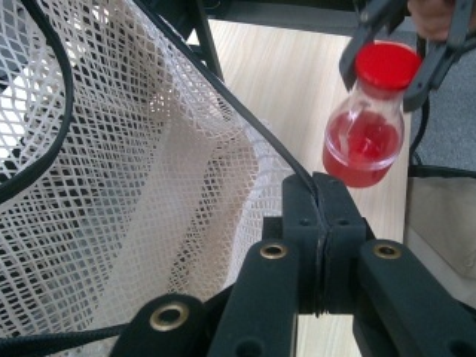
Operator: With pixel x increasing to the right, is the little bottle at (365, 127)'s x-coordinate minus the image centre's x negative or positive? Return JSON.
Robot: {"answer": "positive"}
Operator: If the red cap at (388, 61) were pushed directly toward the centre of the photo, which way would it move in the image, right or left? Return JSON.
Robot: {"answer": "left"}
Operator: Hooking the little bottle at (365, 127) and towing it leftward across the picture would take it which way, toward the centre or away from the centre? Return JSON.
Robot: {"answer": "toward the centre"}
Operator: Scanning the photo from top to bottom, which of the little bottle at (365, 127) or the red cap at (388, 61) would you reach first? Return JSON.
Robot: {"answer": "the red cap"}
